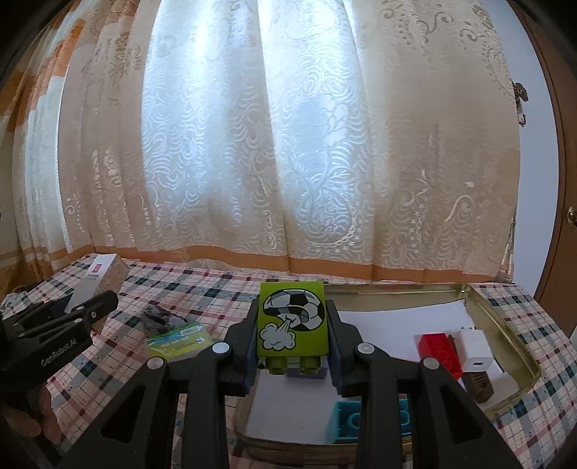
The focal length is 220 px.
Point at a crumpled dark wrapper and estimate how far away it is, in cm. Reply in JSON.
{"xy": [159, 319], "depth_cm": 21.8}
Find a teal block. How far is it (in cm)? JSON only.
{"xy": [348, 422], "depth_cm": 10.6}
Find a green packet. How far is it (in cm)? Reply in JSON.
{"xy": [179, 339], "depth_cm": 20.2}
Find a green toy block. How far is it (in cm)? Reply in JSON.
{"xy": [292, 321], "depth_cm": 9.5}
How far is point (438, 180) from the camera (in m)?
0.28
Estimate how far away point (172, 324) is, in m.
0.22
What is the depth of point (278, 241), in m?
0.38
